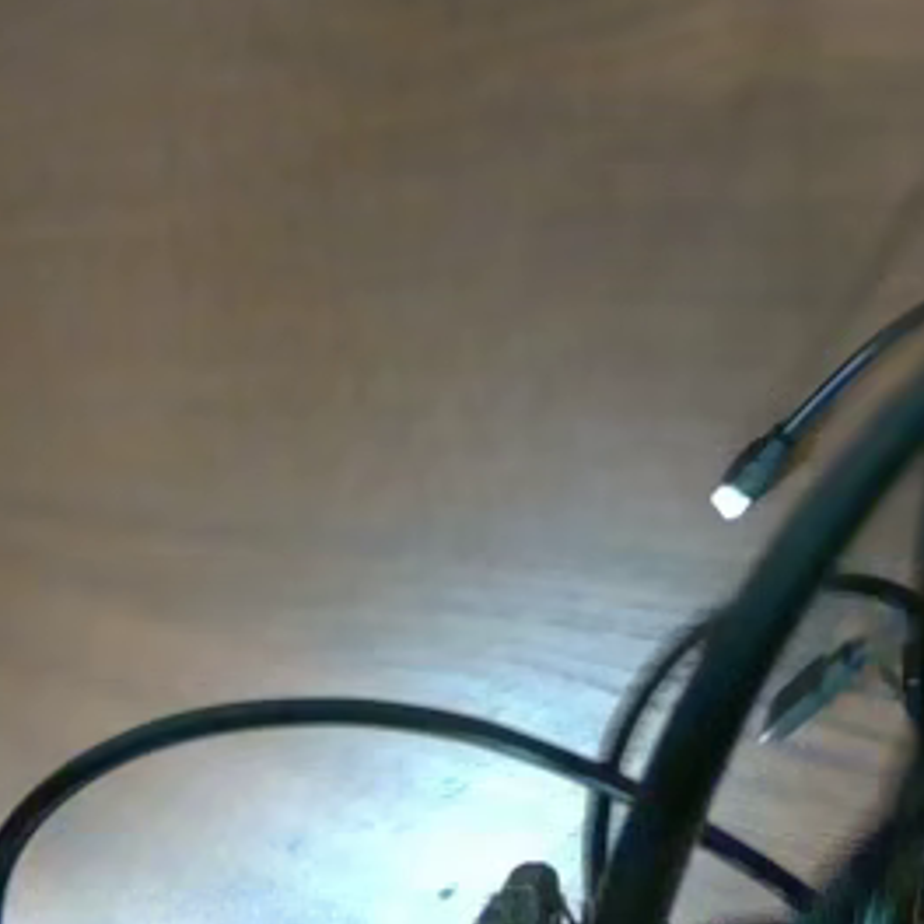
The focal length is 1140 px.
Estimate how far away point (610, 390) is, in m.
0.299
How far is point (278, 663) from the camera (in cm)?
41.3
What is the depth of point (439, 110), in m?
0.313
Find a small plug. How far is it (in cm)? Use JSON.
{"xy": [750, 477], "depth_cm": 27.8}
